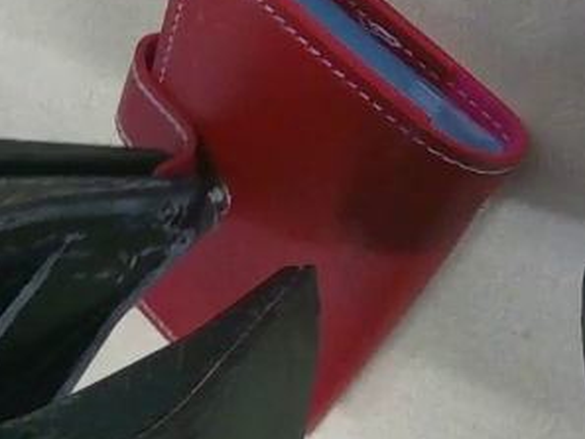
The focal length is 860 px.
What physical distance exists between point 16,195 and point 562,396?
110 millimetres

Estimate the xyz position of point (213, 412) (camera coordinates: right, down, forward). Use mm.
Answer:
(-7, 19, 89)

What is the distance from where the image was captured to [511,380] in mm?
181

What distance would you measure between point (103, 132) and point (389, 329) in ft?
0.323

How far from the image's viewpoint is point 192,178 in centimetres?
17.9

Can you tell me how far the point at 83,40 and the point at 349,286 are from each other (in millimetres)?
100

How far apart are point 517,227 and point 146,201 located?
70 millimetres

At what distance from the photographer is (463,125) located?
15.1cm

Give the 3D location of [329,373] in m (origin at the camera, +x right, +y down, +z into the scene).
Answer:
(0.009, 0.034, 0.200)

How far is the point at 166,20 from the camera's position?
17.7cm

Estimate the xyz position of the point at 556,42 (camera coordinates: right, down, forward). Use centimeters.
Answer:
(4.5, -3.0, 13.9)

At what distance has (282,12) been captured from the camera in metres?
0.155

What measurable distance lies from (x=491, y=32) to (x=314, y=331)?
60 mm

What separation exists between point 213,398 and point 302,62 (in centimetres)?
8.1

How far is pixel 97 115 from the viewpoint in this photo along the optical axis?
23.7cm

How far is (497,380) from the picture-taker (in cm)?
18.3

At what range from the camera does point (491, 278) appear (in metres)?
0.172

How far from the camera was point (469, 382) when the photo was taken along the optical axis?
189 millimetres
